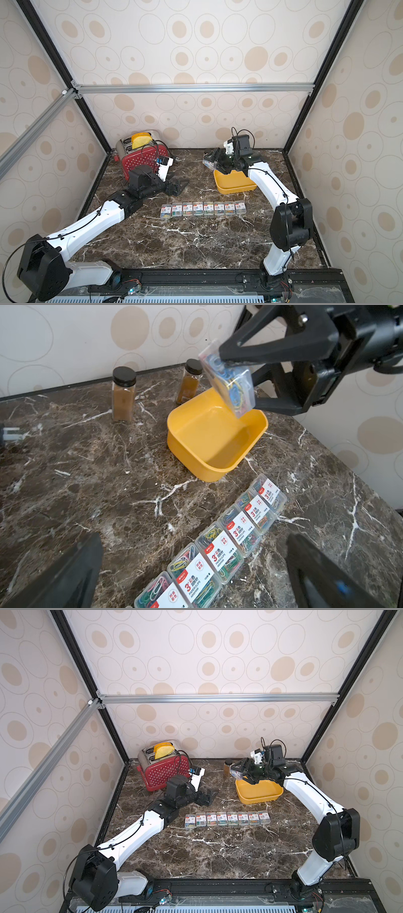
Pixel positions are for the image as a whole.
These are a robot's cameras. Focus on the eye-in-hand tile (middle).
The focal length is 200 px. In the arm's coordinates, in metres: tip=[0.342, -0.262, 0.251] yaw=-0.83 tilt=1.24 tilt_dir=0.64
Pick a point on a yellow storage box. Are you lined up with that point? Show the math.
Yellow storage box: pixel (207, 469)
Going straight down, the gripper lands at: (145, 598)
Error right in the picture ≈ 0.078 m
Error up in the picture ≈ 0.166 m
Picture right, in the arm's axes = (cos(yaw), sin(yaw)) = (cos(-0.83), sin(-0.83)) = (0.675, -0.738)
Picture up, in the arm's axes = (-sin(yaw), cos(yaw)) = (0.738, 0.675)
Move = error right × picture right + error up × picture up = 0.078 × (0.675, -0.738) + 0.166 × (0.738, 0.675) = (0.175, 0.054) m
New position = tip + move = (0.342, -0.262) + (0.175, 0.054) = (0.517, -0.208) m
Distance to move = √(0.175² + 0.054²) = 0.183 m
Lined up (within 0.02 m)? 0.183 ≥ 0.02, so no
